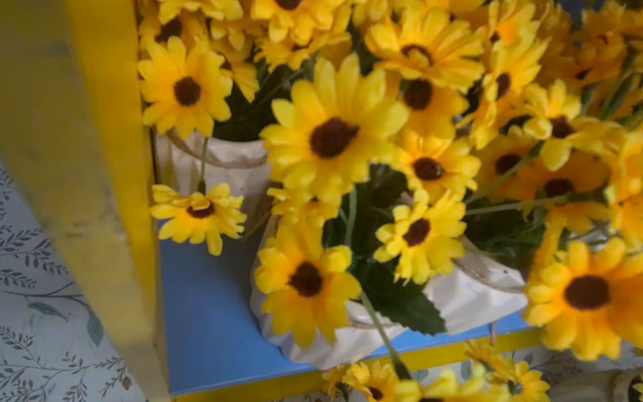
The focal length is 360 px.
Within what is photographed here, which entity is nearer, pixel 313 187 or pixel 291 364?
pixel 313 187

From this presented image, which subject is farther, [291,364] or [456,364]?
[456,364]

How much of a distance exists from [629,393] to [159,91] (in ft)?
1.46

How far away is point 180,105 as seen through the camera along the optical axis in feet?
0.45

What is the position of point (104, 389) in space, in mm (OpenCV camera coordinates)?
(-192, 158, 280)

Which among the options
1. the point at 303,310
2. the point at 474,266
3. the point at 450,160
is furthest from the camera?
the point at 474,266

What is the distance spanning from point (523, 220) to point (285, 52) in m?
0.14

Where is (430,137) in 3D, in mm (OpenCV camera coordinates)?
(39, -22, 148)

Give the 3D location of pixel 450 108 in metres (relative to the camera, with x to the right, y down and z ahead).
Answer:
(0.042, -0.029, 0.136)

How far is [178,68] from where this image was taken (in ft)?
0.46

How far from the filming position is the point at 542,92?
154mm

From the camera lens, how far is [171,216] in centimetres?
13.3

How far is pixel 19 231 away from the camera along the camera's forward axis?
12.76 inches

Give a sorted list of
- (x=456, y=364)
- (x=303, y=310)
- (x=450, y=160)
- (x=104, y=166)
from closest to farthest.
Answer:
(x=104, y=166)
(x=303, y=310)
(x=450, y=160)
(x=456, y=364)

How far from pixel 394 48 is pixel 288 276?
0.08 m

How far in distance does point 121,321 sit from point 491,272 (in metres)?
0.18

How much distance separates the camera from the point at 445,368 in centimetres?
40.2

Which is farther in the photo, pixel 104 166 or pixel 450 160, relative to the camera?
pixel 450 160

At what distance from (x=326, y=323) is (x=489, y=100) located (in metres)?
0.09

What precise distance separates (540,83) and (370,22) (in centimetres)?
9.7

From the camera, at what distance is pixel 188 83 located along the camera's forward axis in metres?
0.14

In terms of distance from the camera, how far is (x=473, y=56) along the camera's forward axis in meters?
0.13

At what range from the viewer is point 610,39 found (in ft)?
0.64
